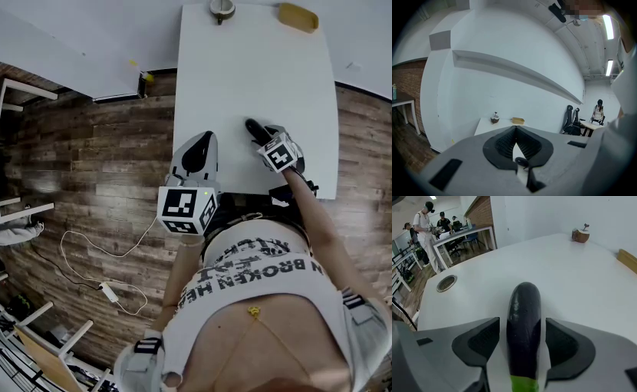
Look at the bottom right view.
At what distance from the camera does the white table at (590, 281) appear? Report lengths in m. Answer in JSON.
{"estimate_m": 0.15}

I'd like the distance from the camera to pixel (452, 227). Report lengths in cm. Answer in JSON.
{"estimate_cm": 283}

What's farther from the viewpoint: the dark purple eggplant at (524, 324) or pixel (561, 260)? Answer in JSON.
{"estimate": "pixel (561, 260)"}

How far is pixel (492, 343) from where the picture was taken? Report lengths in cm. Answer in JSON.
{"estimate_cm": 10}

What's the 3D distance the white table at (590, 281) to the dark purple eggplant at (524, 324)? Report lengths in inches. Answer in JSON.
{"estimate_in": 8}

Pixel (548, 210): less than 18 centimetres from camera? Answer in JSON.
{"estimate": false}

